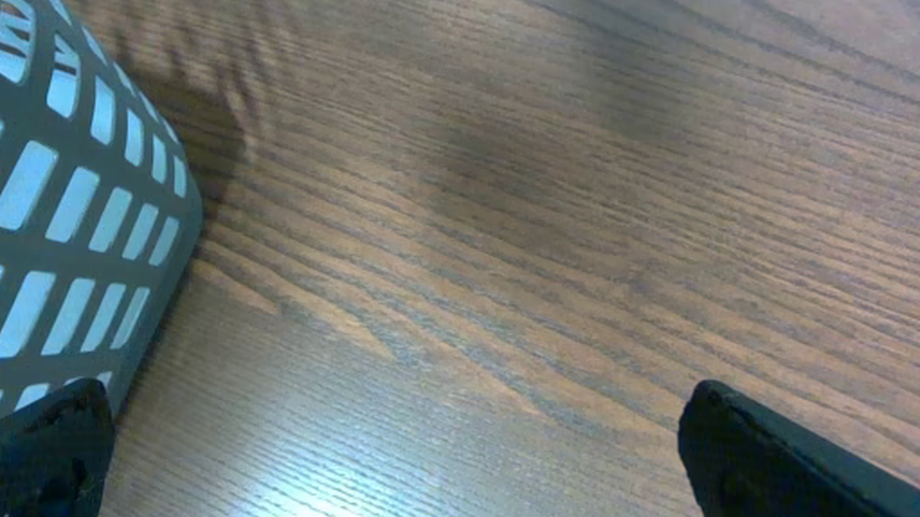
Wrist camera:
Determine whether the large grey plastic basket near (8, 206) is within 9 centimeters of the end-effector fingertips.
no

